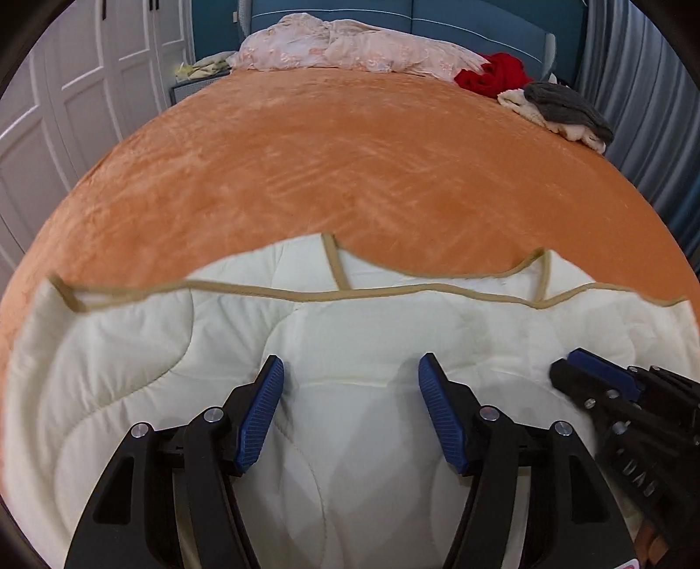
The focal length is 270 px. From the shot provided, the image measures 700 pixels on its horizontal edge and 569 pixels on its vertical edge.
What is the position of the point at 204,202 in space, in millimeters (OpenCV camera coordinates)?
(-148, -93, 234)

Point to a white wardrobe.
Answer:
[66, 109]

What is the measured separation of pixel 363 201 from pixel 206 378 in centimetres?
19.8

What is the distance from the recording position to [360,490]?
8.2 cm

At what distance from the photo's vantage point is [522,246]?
0.22 m

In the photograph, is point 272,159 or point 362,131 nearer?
point 272,159

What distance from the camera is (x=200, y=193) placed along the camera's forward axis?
0.797 feet

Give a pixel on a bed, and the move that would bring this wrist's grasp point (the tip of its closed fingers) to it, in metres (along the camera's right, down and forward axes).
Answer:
[350,166], offset (-0.001, -0.177, 0.149)

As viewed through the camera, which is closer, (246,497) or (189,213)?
(246,497)

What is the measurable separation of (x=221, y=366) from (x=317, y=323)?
5.1cm

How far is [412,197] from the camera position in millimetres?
250

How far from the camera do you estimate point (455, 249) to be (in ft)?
0.69

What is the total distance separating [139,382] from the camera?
0.324 feet

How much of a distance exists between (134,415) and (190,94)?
1.80m

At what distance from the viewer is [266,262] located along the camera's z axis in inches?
6.24

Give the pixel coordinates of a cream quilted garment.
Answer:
[131,350]

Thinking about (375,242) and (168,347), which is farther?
(375,242)

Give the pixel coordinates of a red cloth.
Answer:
[495, 74]

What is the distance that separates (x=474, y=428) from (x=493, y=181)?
32.3 centimetres

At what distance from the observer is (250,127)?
0.36 meters

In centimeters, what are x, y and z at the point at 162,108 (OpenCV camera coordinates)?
(-112.0, -110.4, 102.3)
